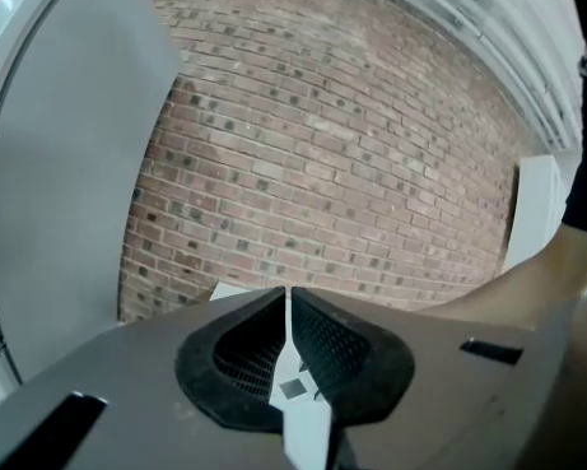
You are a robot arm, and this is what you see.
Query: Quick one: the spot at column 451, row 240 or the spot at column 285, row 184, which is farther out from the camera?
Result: The spot at column 451, row 240 lies farther out.
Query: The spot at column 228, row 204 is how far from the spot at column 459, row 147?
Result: Straight line: 45.8 inches.
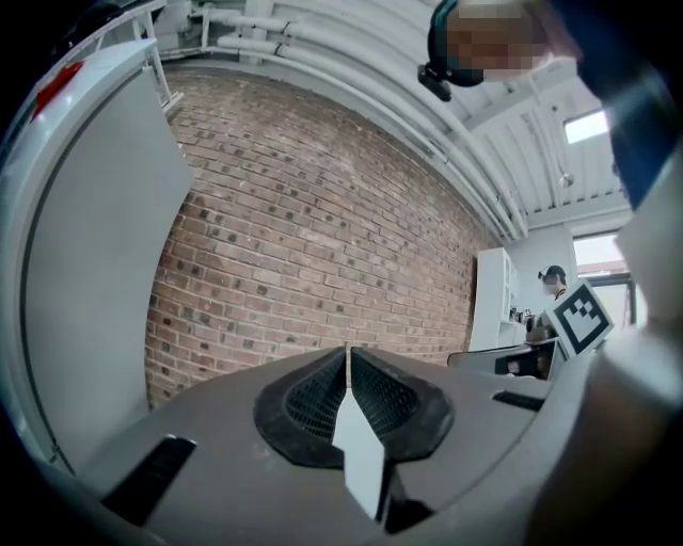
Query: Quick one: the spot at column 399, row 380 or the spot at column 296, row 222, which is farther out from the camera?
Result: The spot at column 296, row 222 lies farther out.
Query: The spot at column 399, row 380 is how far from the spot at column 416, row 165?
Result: Straight line: 59.3 inches.
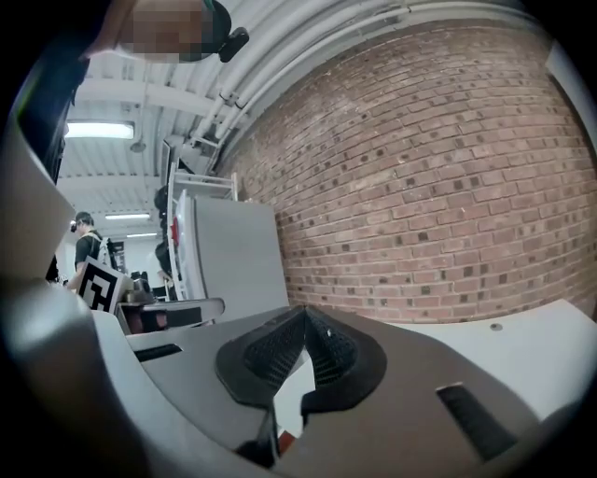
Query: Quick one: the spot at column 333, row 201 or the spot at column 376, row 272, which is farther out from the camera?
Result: The spot at column 333, row 201 lies farther out.
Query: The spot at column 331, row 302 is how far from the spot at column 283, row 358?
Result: Straight line: 30.2 inches.
